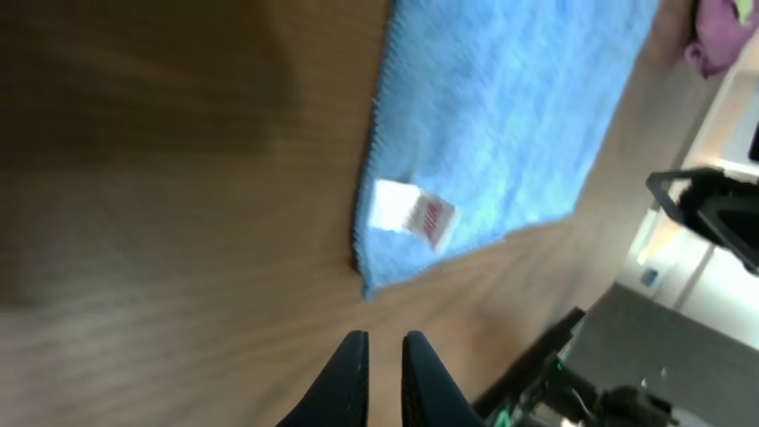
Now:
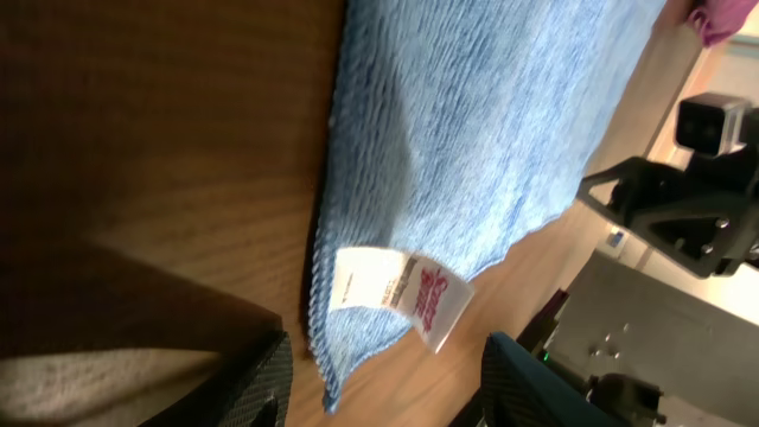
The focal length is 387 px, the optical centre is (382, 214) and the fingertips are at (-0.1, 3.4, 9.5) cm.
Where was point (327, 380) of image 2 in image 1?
[365, 278]
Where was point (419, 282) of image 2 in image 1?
[426, 210]
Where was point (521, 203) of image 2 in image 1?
[514, 192]
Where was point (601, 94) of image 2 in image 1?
[587, 113]
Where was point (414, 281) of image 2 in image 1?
[423, 210]
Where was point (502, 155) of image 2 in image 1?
[491, 146]
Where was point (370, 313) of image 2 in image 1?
[393, 241]
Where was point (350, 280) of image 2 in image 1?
[381, 203]
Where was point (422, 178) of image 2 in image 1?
[429, 146]
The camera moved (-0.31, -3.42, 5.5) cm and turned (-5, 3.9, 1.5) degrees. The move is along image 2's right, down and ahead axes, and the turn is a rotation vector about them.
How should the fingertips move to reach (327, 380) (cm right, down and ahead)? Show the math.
Same point in image 1: (365, 278)
Lens distortion: small
Corrected for the turn = (365, 278) rotated by (5, -3.9, -1.5) degrees = (340, 245)
Shift in y = 245 - 380 = -135 px
Pixels from centre = 245 - 214 = 31 px
Depth = (focal length * move down - pixels from centre * move ahead) / shift = (387 * (-3.42) - 31 * 5.5) / (-135) = (-1323.54 - 170.5) / (-135) = -1494.04 / (-135) = 11.1 cm
Right of the camera = (x - centre x) * depth / focal length = (327 - 382) * 11.1 / 387 = -1.6 cm
Down from the camera = (y - centre y) * depth / focal length = (380 - 214) * 11.1 / 387 = 4.8 cm
From the fingertips = (right, down, depth) - fingertips = (-1.6, 4.8, 11.1) - (-0.1, 3.4, 9.5) = (-1.5, 1.4, 1.6) cm
Between the fingers? no
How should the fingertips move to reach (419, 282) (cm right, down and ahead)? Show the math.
Same point in image 1: (426, 210)
Lens distortion: small
Corrected for the turn = (426, 210) rotated by (5, -3.9, -1.5) degrees = (399, 175)
Shift in y = 175 - 282 = -107 px
Pixels from centre = 175 - 214 = -39 px
Depth = (focal length * move down - pixels from centre * move ahead) / shift = (387 * (-3.42) - (-39) * 5.5) / (-107) = (-1323.54 - (-214.5)) / (-107) = -1109.04 / (-107) = 10.4 cm
Right of the camera = (x - centre x) * depth / focal length = (419 - 382) * 10.4 / 387 = 1.0 cm
Down from the camera = (y - centre y) * depth / focal length = (282 - 214) * 10.4 / 387 = 1.8 cm
From the fingertips = (right, down, depth) - fingertips = (1.0, 1.8, 10.4) - (-0.1, 3.4, 9.5) = (1.1, -1.6, 0.9) cm
Between the fingers? maybe
